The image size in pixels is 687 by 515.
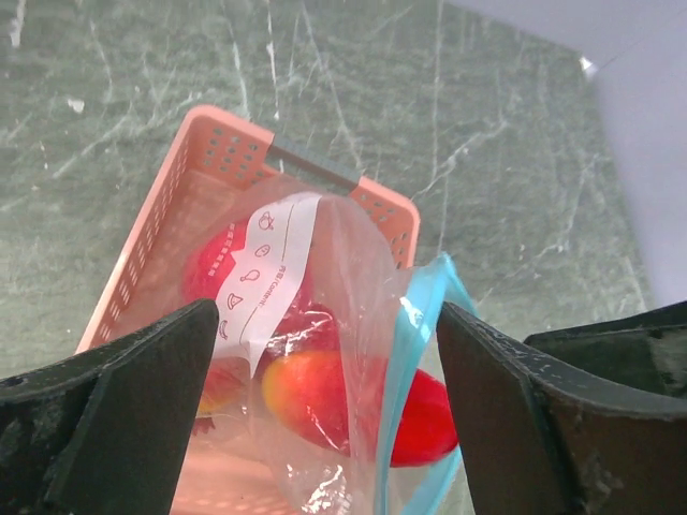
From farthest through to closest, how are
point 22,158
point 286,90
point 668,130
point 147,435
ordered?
point 668,130 > point 286,90 > point 22,158 > point 147,435

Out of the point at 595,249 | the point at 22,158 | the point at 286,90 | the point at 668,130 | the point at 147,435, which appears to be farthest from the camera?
the point at 668,130

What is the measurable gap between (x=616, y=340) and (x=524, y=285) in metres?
0.394

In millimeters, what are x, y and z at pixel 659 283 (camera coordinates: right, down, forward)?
(515, 38, 675)

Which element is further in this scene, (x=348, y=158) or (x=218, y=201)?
(x=348, y=158)

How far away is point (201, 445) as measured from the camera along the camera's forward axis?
12.62 inches

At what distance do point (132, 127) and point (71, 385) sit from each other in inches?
14.04

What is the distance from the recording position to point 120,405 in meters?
0.084

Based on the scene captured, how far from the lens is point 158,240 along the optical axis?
1.140ft

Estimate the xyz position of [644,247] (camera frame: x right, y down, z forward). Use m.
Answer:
(0.519, -0.022, 0.714)

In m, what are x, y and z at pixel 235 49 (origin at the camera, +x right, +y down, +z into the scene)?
(-0.113, -0.222, 0.439)

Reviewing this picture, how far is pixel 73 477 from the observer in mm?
69

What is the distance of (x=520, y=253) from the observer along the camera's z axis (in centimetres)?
54.8

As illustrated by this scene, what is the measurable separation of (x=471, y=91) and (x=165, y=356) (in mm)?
602

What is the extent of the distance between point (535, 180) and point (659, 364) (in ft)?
1.637

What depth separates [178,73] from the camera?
1.324ft

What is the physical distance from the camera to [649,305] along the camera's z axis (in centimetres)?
64.8

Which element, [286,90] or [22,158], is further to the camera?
[286,90]

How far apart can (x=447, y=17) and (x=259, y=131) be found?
44.7cm

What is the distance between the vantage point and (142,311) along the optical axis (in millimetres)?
330

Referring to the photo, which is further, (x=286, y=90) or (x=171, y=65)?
(x=286, y=90)

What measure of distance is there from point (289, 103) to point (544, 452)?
43.9 cm

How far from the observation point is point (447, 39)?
0.604m
